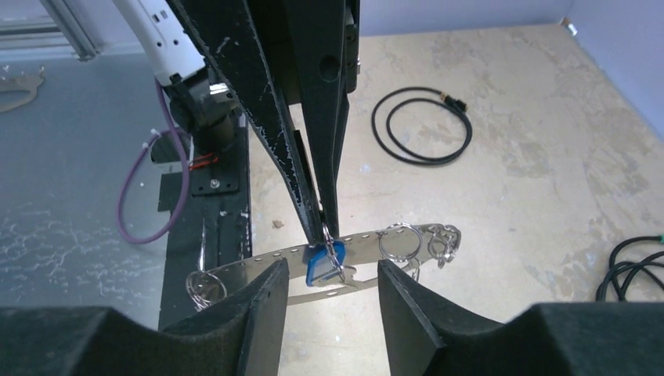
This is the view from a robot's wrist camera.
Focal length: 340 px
Depth estimate for the point at (x=213, y=200), please. Answer in a sentence. From the viewpoint of this photo, the point at (x=213, y=200) is 19.6 inches away.
Distance of the point at (x=132, y=303) from camera < 20 inches? Answer yes or no. Yes.
Could you check which is nearer to the camera, the point at (x=642, y=170) or the point at (x=181, y=97)? Answer in a sentence. In the comparison between the point at (x=642, y=170) and the point at (x=181, y=97), the closer to the camera is the point at (x=181, y=97).
Depth to the point at (x=422, y=119), please. Tell me briefly. The point at (x=422, y=119) sits 23.5 inches from the camera.
Checking: how far is the point at (x=27, y=126) from my camera right now? Answer in a sentence. The distance between the lens and the point at (x=27, y=126) is 22.0 inches.
